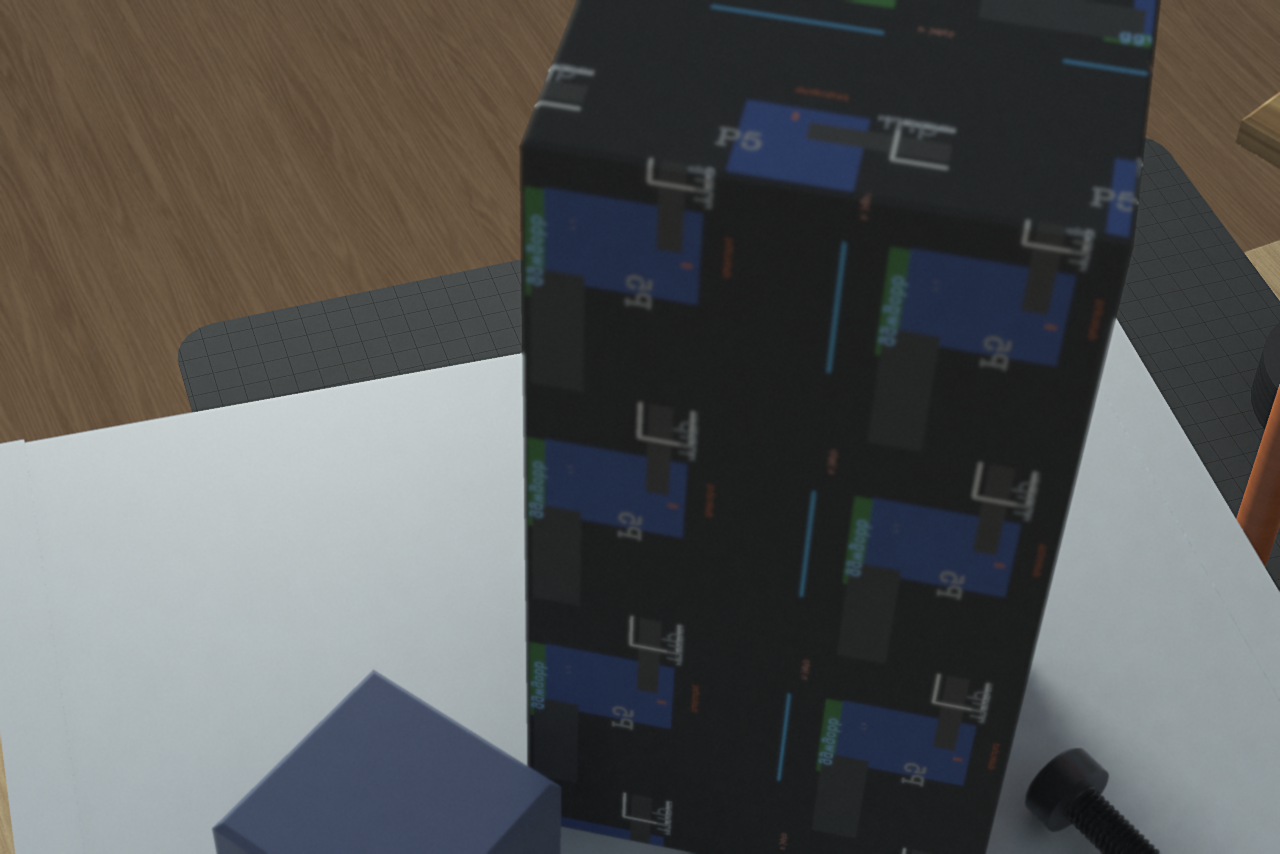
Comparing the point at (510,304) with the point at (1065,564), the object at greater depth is the point at (510,304).
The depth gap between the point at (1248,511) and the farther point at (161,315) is 58.6 inches.
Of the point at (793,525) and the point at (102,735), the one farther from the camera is the point at (102,735).
